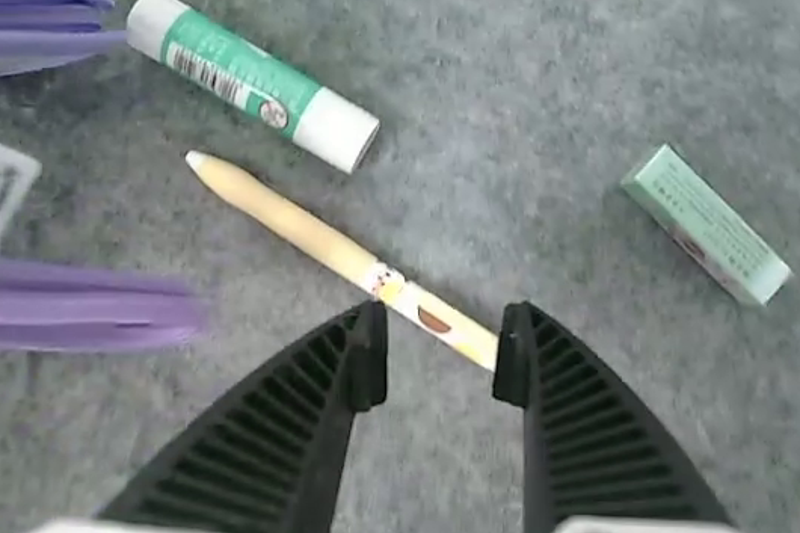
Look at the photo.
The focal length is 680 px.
grip width for the glue stick at 248,79 (cm) = 2.0
the glue stick at 248,79 end-to-end length (cm) = 8.7
width across the eraser at 701,225 (cm) = 2.2
